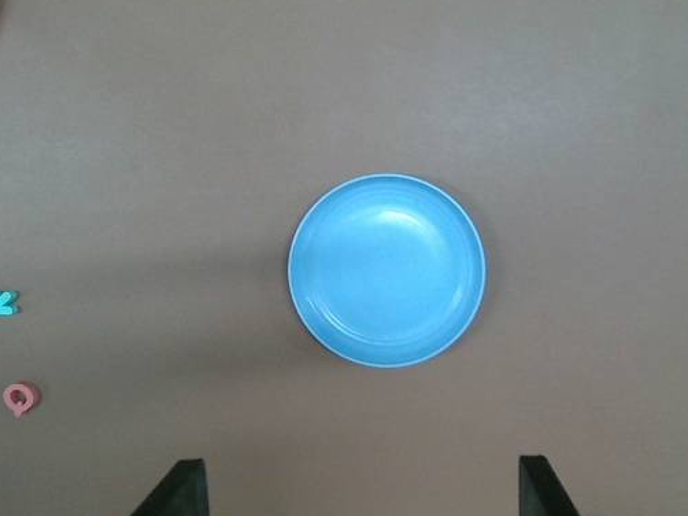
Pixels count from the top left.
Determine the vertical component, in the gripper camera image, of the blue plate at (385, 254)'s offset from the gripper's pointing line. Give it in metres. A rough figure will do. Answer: up by 0.03 meters
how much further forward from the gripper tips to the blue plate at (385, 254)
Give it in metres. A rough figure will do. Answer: 0.39 meters
